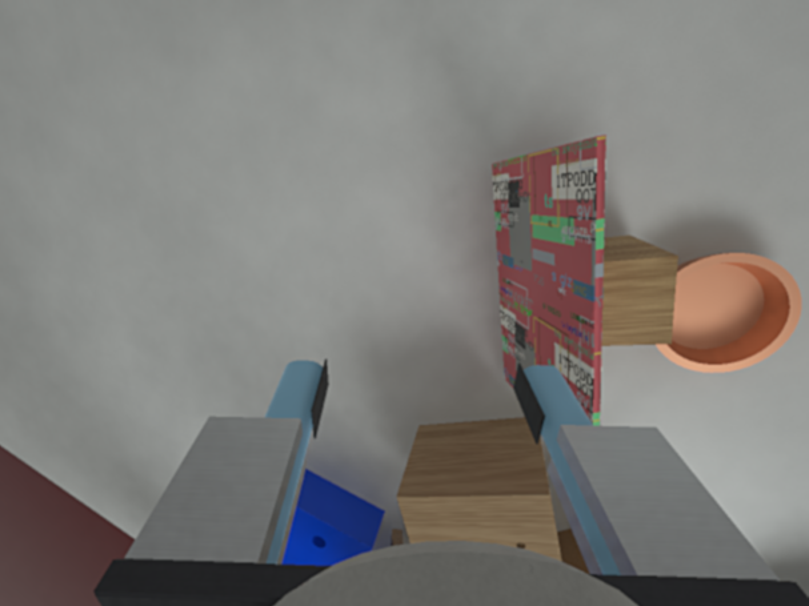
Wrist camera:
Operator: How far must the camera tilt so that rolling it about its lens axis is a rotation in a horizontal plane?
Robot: 21 degrees
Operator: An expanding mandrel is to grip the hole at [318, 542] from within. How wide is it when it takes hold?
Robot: 0.013 meters
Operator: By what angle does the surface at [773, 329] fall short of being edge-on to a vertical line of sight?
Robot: 14 degrees
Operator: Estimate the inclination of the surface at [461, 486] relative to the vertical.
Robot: 0 degrees
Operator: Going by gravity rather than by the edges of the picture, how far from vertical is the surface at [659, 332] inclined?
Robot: 90 degrees
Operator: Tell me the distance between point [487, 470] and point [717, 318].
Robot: 0.161 meters
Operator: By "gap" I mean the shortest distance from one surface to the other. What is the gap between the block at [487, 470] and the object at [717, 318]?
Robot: 0.087 meters
